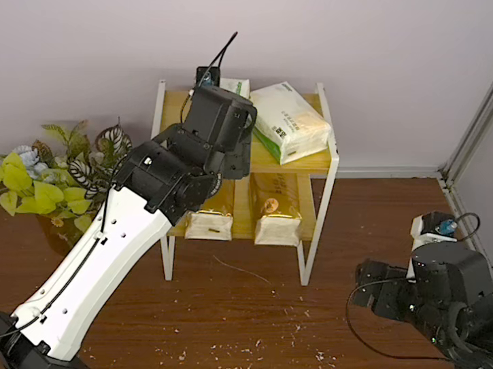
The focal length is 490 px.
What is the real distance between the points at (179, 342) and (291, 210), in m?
0.339
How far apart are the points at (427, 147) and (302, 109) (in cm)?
58.5
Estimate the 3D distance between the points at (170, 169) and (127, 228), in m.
0.075
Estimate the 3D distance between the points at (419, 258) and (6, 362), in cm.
44.4
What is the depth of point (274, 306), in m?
1.002
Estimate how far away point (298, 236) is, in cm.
87.0
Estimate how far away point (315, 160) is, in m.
0.784
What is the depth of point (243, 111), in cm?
54.6
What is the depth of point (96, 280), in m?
0.488
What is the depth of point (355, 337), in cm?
60.2
